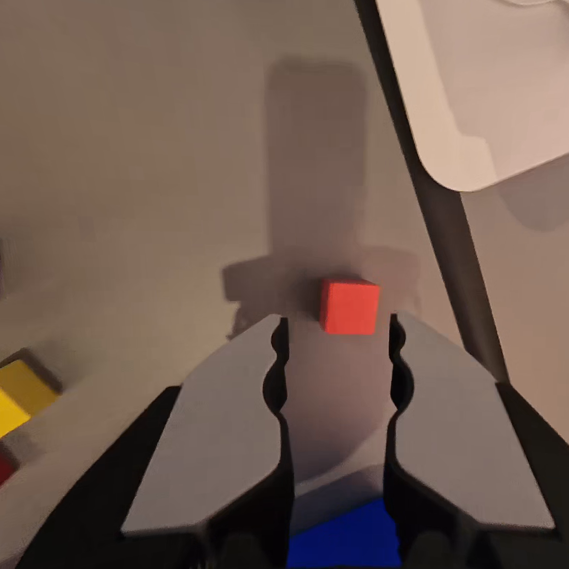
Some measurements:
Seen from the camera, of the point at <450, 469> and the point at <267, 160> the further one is the point at <267, 160>.
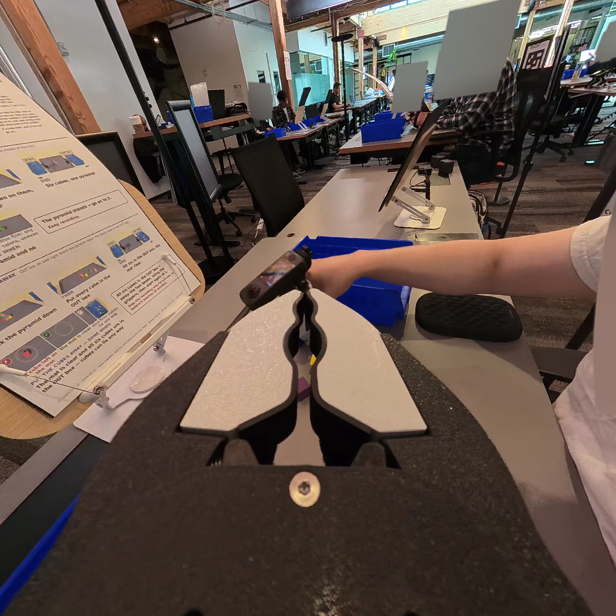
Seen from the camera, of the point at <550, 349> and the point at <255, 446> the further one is the point at <550, 349>.
